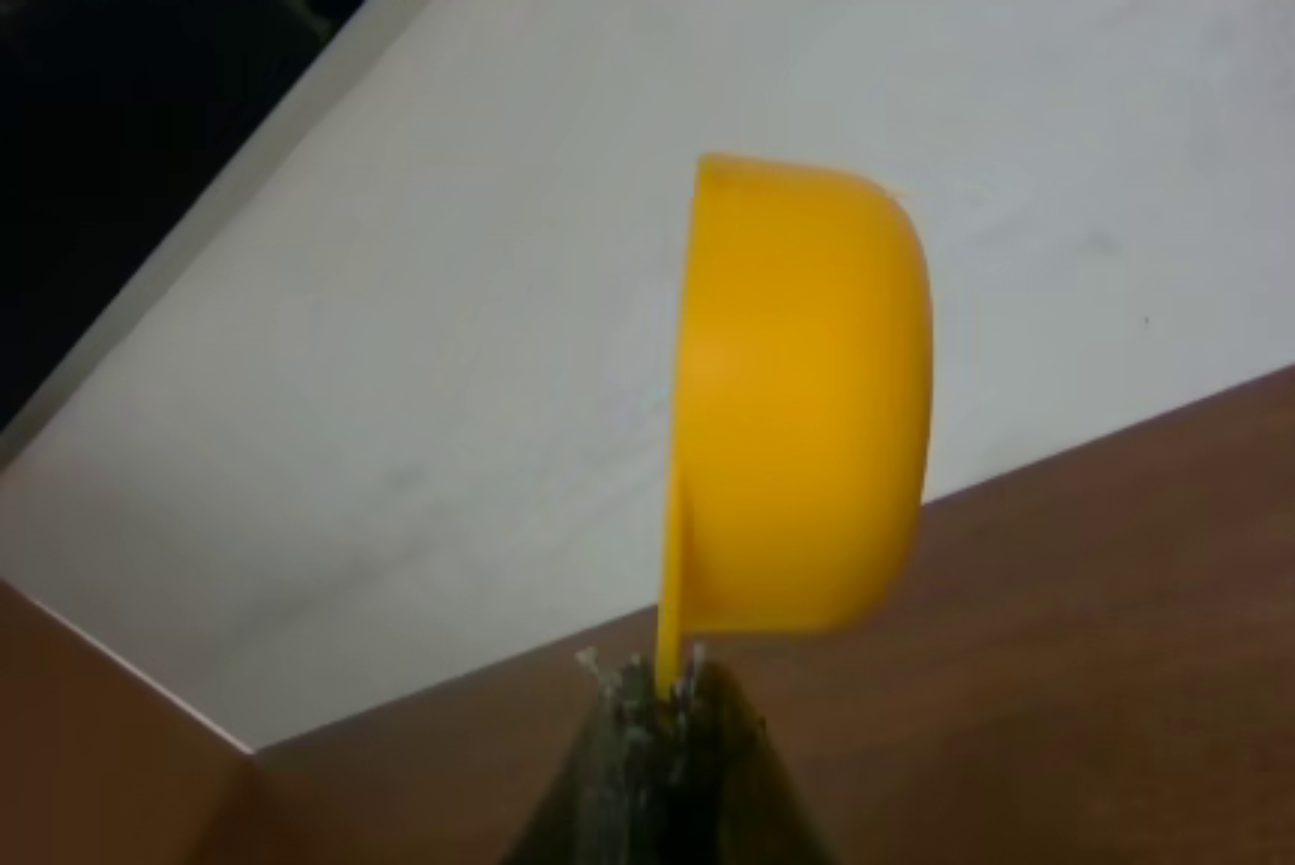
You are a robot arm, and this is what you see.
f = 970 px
| est. length of the yellow scoop | 5.0 centimetres |
